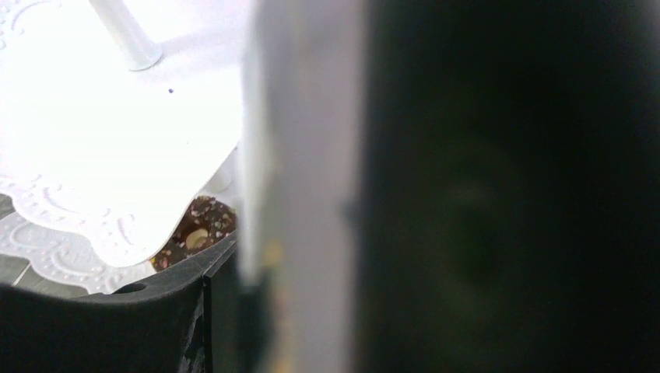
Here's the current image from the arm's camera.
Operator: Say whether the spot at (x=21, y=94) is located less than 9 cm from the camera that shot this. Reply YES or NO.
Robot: NO
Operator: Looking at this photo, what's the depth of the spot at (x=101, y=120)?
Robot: I'd say 16.3 cm.
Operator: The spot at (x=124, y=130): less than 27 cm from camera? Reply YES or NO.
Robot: YES
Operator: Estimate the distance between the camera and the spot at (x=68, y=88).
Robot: Estimated at 17.1 cm.
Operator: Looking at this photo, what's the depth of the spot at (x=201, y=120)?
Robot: 16.1 cm or so.
